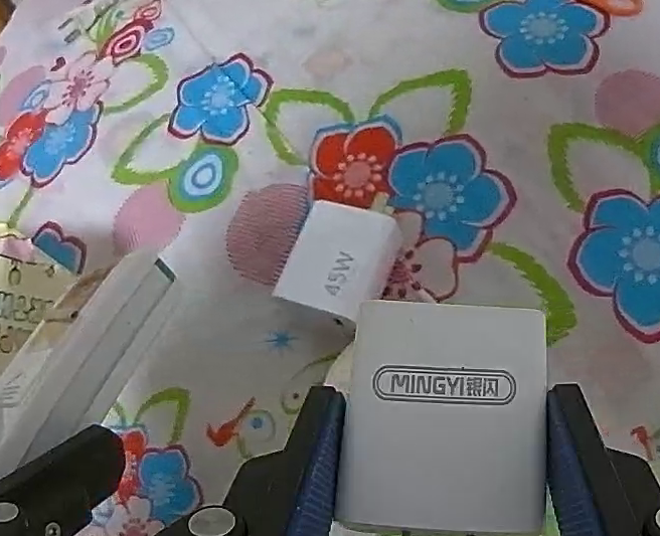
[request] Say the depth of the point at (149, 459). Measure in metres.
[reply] 0.303 m
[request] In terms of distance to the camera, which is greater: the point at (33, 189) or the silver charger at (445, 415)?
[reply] The point at (33, 189)
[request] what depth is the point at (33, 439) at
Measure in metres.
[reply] 0.137 m
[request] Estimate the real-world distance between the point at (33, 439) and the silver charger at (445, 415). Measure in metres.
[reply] 0.100 m
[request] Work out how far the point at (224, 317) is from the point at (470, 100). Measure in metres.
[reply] 0.187 m
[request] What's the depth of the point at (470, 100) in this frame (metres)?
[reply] 0.349 m
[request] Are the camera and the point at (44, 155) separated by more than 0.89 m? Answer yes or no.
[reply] No
